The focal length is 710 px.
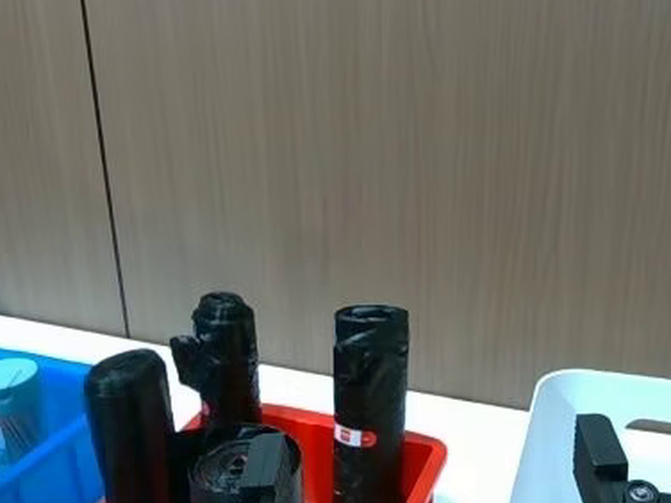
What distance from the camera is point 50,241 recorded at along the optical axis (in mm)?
780

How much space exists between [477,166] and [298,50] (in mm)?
180

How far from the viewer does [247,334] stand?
459mm

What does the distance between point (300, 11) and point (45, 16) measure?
266 mm

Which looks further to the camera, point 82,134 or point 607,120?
point 82,134

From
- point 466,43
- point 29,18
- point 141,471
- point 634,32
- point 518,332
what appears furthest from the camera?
point 29,18

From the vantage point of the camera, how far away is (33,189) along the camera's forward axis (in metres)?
0.766

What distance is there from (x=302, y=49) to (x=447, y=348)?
0.292 meters

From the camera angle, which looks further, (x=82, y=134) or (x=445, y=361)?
(x=82, y=134)

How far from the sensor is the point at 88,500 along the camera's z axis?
523 mm

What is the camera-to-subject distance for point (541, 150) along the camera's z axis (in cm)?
53.8

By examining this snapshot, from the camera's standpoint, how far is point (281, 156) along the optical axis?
0.636m

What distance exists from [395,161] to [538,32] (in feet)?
0.517

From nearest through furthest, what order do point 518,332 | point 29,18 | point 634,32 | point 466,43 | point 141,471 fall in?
point 141,471, point 634,32, point 466,43, point 518,332, point 29,18

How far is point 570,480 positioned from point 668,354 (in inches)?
6.04

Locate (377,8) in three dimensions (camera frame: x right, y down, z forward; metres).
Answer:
(0.034, -0.195, 0.555)

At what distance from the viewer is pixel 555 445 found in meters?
0.456

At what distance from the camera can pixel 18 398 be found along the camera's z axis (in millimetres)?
535

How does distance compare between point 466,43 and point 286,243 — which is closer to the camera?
point 466,43

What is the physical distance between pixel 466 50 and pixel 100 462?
380mm

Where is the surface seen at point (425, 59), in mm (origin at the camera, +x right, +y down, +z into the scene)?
(72, -153, 552)

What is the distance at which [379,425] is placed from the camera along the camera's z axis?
42.9cm

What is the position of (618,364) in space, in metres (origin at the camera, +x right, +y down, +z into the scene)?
(0.238, 0.096, 0.571)
